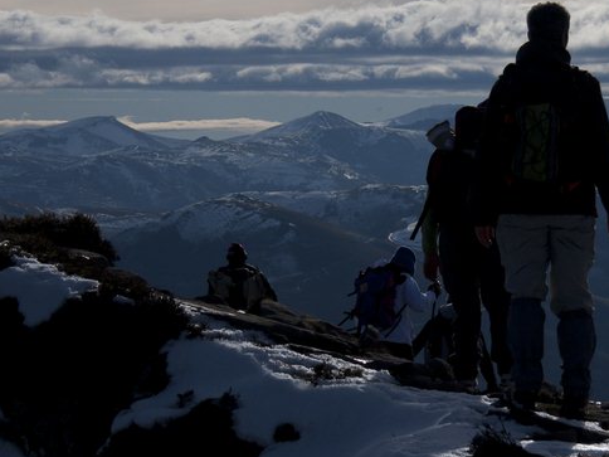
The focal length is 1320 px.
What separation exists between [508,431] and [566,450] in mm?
973

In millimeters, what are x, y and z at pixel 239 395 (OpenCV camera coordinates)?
(-830, 2159, 17075)

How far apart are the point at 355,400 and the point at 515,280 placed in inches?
132

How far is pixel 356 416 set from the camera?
626 inches

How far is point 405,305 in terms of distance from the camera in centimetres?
2302

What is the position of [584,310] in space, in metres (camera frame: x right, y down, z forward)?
(3.01, 0.88, 13.94)

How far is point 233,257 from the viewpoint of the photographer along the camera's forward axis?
25.9 m

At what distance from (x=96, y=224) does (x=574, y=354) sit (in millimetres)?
13897

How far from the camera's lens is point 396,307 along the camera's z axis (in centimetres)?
2307

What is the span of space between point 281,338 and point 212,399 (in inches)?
99.9

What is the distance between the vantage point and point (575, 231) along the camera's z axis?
528 inches

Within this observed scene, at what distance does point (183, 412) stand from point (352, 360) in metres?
2.65

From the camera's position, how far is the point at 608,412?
16.9 metres

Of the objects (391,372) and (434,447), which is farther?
(391,372)

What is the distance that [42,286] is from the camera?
20.7m

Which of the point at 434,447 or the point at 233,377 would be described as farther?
the point at 233,377

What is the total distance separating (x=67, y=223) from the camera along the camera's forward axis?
2498 cm

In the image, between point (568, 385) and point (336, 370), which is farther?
point (336, 370)

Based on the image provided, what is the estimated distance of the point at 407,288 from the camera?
75.3 ft

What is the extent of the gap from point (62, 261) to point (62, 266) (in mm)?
386

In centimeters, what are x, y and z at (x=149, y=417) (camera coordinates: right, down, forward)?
(-202, 248, 1747)
